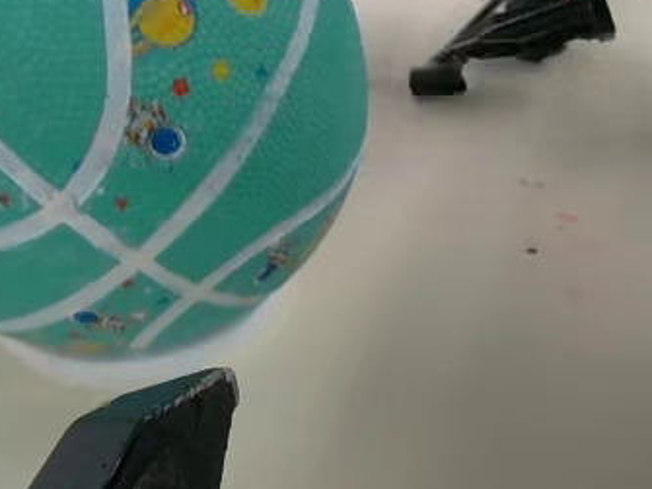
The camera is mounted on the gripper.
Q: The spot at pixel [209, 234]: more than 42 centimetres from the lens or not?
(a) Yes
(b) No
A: (b)
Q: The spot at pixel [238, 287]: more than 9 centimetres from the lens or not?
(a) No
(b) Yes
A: (b)
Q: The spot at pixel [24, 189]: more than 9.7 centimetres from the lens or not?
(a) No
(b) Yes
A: (b)
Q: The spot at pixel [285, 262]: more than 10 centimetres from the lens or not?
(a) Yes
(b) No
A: (a)
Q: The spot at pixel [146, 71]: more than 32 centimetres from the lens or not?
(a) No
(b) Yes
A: (a)
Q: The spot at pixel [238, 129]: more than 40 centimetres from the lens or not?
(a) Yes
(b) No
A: (b)
